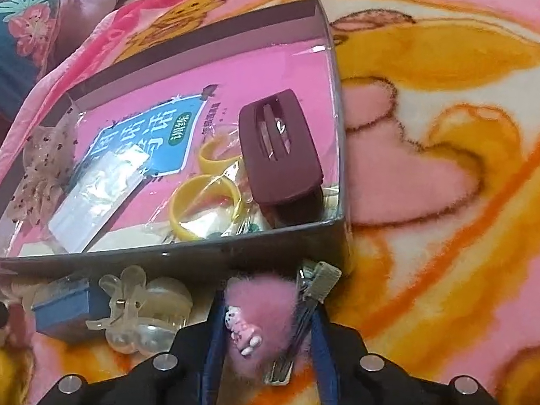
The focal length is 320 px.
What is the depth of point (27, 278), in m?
0.17
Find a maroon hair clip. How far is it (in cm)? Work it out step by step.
Location: (283, 166)
Opposite edges: (246, 168), (316, 151)
Apparent size = sqrt((316 - 246)^2 + (168 - 151)^2) = 72 px
Real size ≈ 3.2 cm
Depth = focal length * real size / apparent size = 320 * 3.2 / 72 = 14.2 cm
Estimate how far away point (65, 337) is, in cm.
13.6
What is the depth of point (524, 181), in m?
0.12
